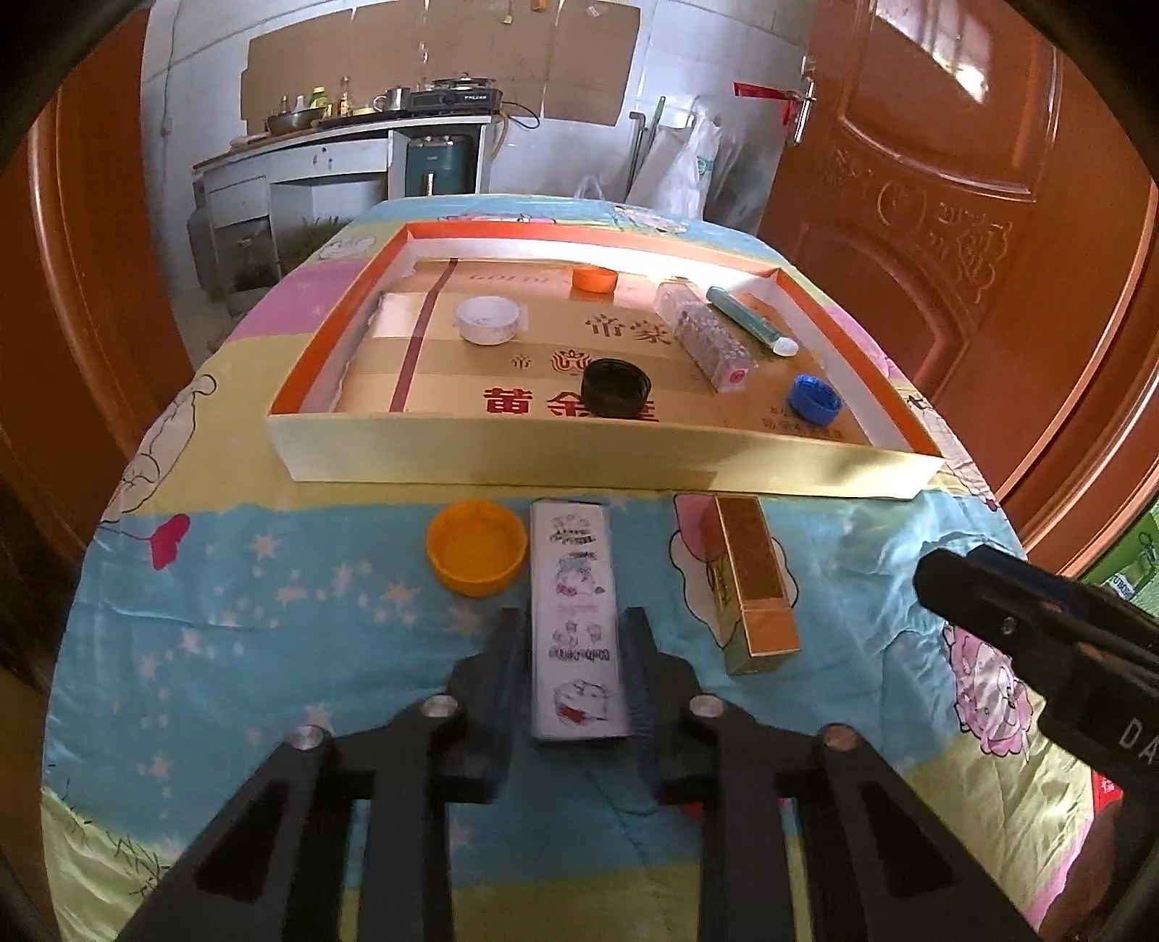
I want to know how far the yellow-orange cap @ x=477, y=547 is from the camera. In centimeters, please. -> Somewhere near 13.4 centimeters.
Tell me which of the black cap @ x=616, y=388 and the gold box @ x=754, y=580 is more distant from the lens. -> The black cap lies farther out.
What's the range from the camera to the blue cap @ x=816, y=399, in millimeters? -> Maybe 216 millimeters.
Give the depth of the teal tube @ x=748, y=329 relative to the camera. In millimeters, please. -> About 257 millimeters.
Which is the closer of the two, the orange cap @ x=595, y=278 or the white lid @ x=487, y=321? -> It's the white lid.
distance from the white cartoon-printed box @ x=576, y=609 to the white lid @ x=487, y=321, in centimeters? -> Approximately 14.8 centimeters.
